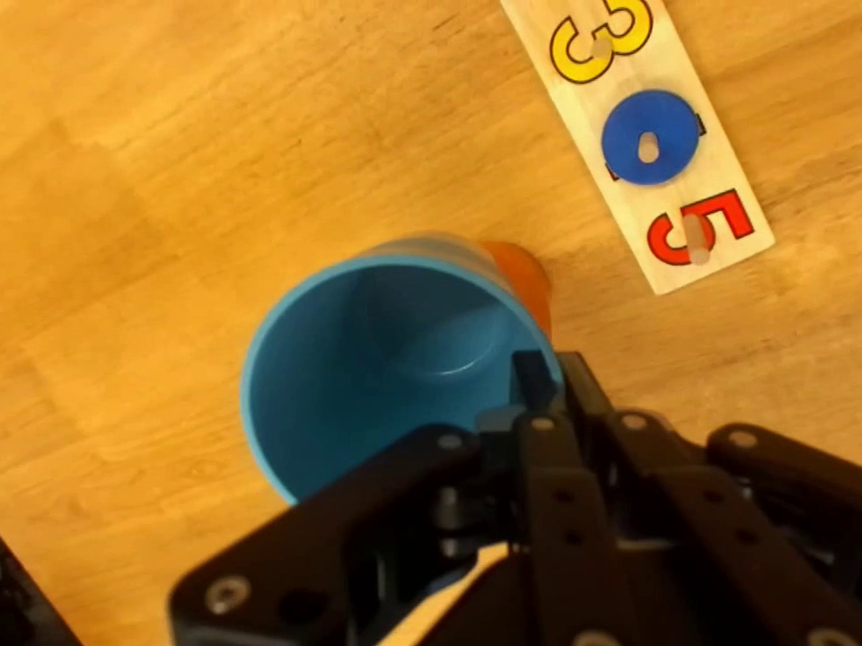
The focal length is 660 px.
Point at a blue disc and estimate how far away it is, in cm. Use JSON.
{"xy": [653, 117], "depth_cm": 26.3}
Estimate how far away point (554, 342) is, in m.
0.333
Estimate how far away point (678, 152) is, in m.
0.266
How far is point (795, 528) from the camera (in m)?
0.113
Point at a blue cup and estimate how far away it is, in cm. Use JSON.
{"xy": [397, 369], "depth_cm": 24.1}
